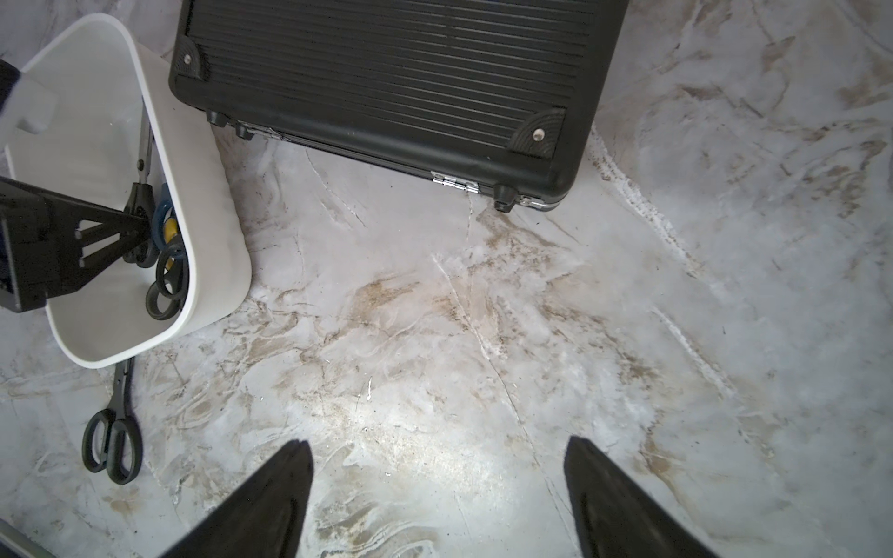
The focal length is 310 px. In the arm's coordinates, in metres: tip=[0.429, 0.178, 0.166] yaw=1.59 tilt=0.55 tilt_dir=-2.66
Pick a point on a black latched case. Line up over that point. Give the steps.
Black latched case: at (454, 91)
Where the gripper would land: (492, 353)
Offset right in the image ≈ -0.016 m
Offset up in the image ≈ 0.151 m
Image right, in the arm's axes = (cos(yaw), sin(yaw)) = (cos(1.59), sin(1.59)) = (-0.019, 1.000)
Image up, in the arm's axes = (-sin(yaw), cos(yaw)) = (-1.000, -0.019)
Move = offset right × image right + offset up × image up = -0.016 × (-0.019, 1.000) + 0.151 × (-1.000, -0.019) = (-0.151, -0.019) m
Goal = tip + move = (0.429, 0.178) + (-0.151, -0.019) = (0.278, 0.159) m
Distance to move = √((-0.151)² + (-0.019)²) = 0.152 m
Lined up to begin with (within 0.02 m)? 0.152 ≥ 0.02, so no
